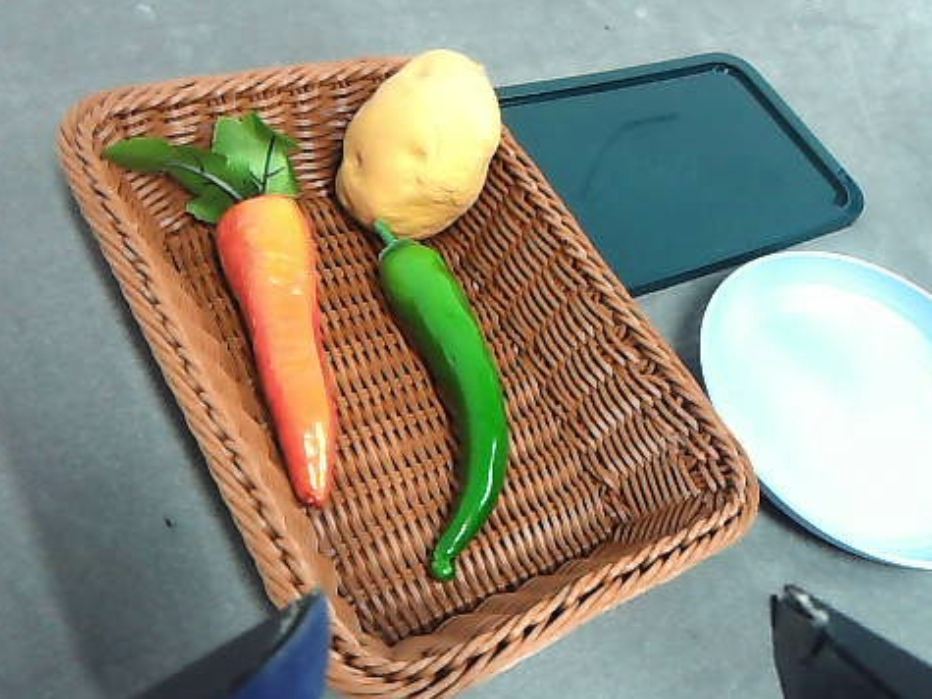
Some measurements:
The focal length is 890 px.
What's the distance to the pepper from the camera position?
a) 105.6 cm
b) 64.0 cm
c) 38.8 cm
c)
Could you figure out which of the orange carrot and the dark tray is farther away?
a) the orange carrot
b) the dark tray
b)
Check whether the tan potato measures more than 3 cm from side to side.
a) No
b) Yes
b)
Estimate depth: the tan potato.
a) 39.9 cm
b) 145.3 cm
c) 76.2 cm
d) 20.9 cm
a)
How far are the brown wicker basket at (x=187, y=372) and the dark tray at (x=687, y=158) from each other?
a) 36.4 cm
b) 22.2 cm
a)
